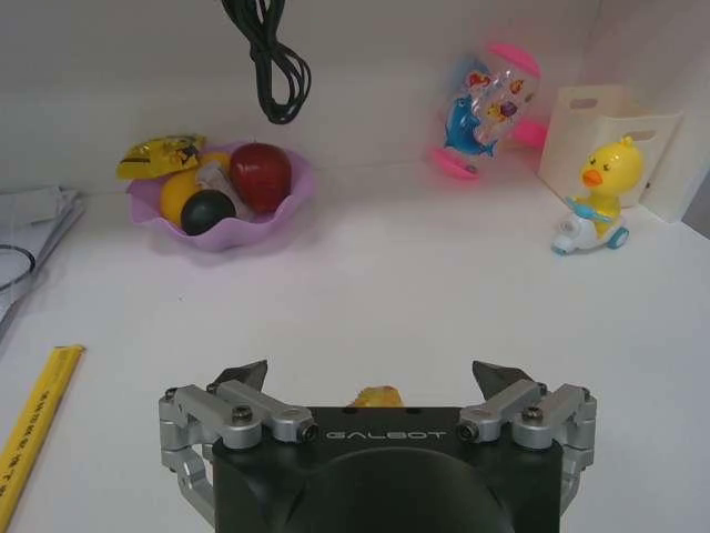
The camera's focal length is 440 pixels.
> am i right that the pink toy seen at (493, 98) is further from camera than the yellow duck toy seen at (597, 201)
Yes.
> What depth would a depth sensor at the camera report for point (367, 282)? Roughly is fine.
Approx. 45 cm.
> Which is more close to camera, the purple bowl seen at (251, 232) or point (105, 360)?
Point (105, 360).
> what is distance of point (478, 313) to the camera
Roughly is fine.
Approx. 41 cm.
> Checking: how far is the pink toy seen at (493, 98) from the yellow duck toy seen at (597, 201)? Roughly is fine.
Approx. 18 cm.
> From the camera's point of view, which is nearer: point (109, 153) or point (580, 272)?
Point (580, 272).
